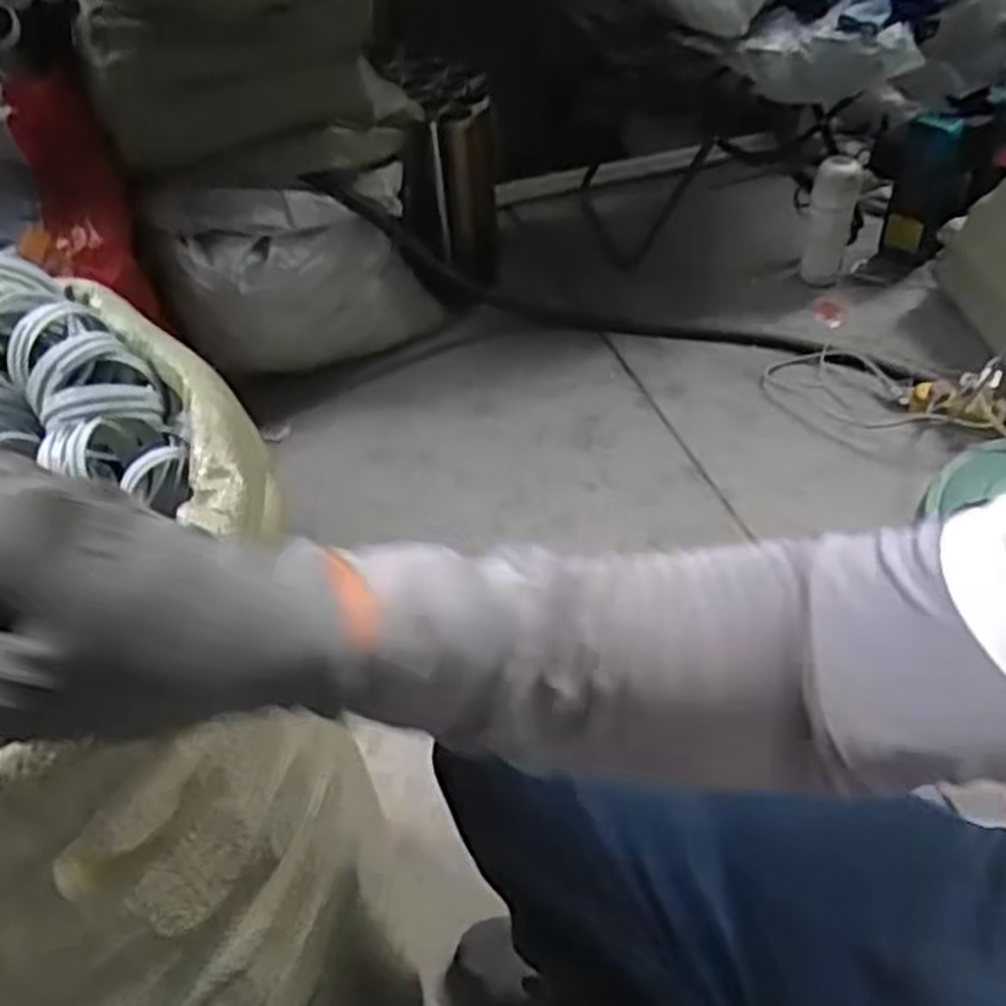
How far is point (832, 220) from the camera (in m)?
1.489
